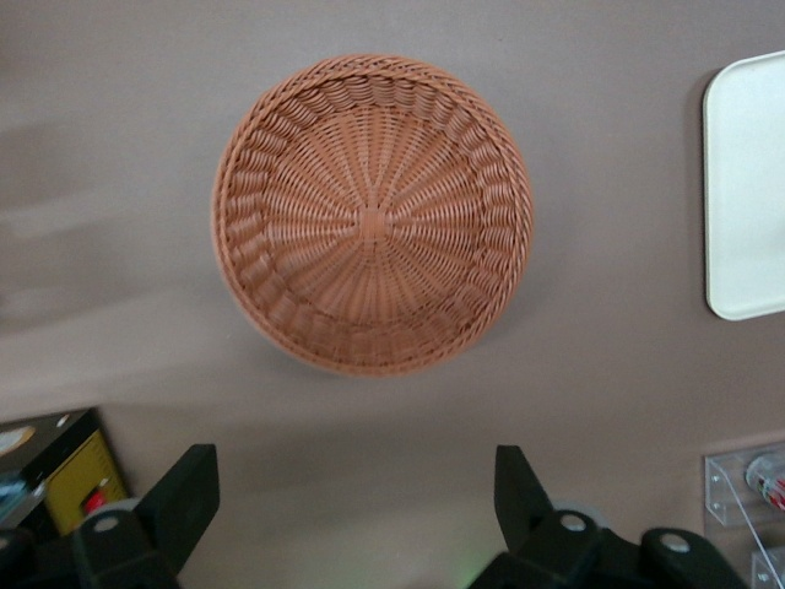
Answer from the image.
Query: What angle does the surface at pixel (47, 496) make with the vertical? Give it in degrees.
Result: around 0°
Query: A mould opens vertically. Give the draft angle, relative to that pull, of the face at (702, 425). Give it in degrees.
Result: around 90°
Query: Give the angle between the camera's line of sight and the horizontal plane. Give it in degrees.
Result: around 74°
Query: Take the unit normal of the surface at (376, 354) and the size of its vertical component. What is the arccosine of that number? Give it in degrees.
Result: around 61°
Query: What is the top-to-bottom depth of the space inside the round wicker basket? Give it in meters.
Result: around 0.048m
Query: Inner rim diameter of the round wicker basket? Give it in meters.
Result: around 0.274m
